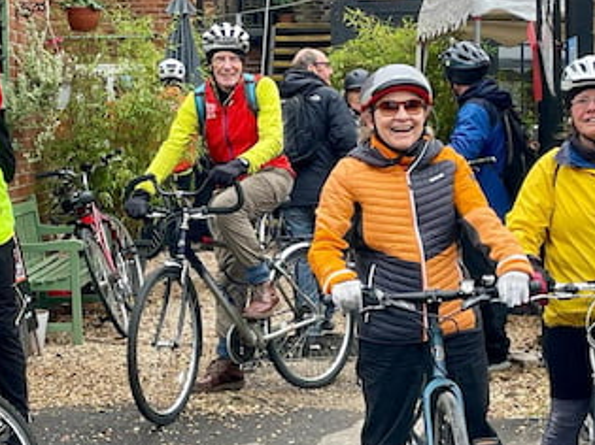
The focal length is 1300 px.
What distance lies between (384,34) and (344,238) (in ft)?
30.3

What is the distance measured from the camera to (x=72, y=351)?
8.66 meters

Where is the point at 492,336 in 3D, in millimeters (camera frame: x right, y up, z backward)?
(1160, -683, -7835)

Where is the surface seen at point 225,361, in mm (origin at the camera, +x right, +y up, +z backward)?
(-410, -794, -7404)

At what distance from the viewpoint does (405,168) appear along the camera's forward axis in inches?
175

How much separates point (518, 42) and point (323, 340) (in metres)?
5.54

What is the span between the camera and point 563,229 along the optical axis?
16.0 ft

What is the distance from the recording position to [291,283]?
772 centimetres

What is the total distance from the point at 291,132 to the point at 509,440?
2854mm

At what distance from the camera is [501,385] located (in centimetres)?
760

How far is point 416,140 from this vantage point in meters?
4.44

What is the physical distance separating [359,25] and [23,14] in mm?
4992

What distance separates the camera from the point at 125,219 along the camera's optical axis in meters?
10.6

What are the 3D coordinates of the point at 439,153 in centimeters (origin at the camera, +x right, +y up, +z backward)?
(48, 24, -448)

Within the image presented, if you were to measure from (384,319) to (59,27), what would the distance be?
25.1ft

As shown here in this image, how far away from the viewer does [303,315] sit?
25.2 feet

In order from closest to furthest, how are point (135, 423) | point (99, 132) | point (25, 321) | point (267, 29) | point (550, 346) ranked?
point (550, 346), point (135, 423), point (25, 321), point (99, 132), point (267, 29)

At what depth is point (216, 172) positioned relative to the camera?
22.1 ft

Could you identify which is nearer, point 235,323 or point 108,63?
point 235,323

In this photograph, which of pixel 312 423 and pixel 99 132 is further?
pixel 99 132

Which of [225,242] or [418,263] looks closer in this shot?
[418,263]

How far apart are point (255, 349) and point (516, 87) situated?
650 cm

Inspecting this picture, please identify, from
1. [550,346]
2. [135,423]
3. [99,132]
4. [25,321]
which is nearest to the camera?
[550,346]
